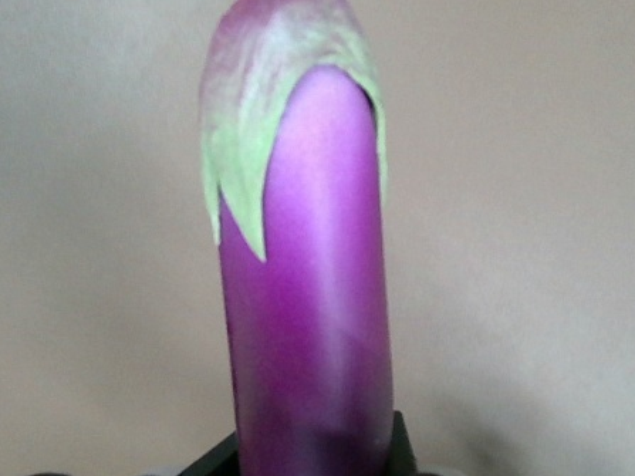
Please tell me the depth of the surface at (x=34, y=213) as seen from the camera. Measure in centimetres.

Approx. 36.9 centimetres.

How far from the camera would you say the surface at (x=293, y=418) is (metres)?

Approx. 0.112 metres.

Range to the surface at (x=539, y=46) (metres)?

Approx. 0.374 metres.

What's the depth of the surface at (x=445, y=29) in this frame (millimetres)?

Approx. 370 millimetres.

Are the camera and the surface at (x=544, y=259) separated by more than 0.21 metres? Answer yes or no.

Yes.

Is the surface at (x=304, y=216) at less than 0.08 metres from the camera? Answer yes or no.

No.

